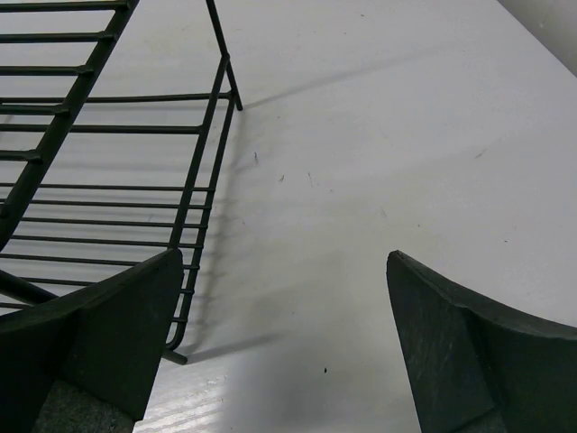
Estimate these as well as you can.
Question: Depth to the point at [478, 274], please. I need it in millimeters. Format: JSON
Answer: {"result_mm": 211}

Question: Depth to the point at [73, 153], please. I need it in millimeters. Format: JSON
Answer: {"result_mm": 279}

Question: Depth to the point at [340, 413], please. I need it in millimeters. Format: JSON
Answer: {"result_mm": 180}

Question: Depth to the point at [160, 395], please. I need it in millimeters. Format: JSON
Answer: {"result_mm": 189}

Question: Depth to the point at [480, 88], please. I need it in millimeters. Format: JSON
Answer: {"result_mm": 286}

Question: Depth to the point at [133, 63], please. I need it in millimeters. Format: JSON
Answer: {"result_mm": 330}

